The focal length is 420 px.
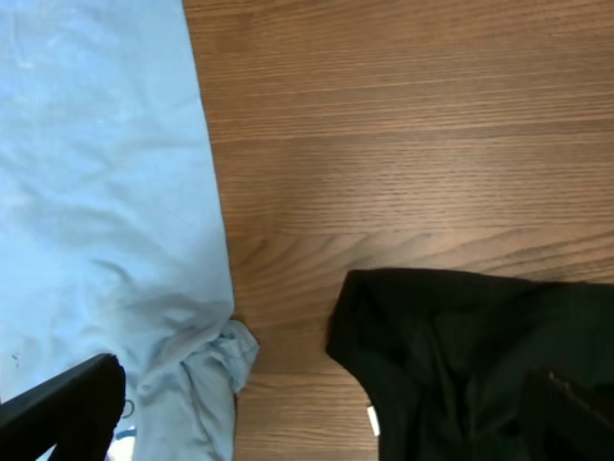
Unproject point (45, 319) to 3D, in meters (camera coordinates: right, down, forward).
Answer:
(-0.229, 0.078, 0.370)

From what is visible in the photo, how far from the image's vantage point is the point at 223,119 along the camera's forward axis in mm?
387

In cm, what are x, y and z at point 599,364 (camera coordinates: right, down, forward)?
(24.3, 11.1, 33.2)

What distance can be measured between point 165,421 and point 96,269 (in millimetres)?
144

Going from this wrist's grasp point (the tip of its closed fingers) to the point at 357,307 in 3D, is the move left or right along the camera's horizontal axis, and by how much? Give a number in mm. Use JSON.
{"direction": "right", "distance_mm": 42}

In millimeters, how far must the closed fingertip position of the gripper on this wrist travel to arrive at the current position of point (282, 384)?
302

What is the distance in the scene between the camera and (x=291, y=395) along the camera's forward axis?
37.6 centimetres

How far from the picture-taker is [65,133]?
38.4cm

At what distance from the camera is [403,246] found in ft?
1.213

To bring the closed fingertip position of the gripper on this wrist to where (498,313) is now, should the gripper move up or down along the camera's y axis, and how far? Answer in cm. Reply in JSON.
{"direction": "down", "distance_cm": 3.5}

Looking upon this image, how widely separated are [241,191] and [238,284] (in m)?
0.085

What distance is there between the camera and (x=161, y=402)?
1.142ft

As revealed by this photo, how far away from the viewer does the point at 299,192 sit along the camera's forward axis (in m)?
0.379

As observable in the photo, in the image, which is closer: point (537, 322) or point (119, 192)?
point (537, 322)

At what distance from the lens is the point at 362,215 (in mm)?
374

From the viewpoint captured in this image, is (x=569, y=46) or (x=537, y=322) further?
(x=569, y=46)

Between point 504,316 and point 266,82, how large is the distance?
0.293m

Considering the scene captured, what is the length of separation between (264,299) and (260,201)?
8.9 cm

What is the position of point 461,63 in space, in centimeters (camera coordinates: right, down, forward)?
(13.9, -15.1, 36.9)

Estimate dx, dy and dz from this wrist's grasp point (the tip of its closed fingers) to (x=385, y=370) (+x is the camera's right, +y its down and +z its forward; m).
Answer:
(0.064, 0.085, 0.254)

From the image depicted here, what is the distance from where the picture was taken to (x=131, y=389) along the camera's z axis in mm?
355

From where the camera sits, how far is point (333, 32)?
38.0 cm

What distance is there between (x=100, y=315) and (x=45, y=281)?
0.059 metres

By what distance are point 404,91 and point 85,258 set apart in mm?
322

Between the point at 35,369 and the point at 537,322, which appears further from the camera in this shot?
the point at 35,369
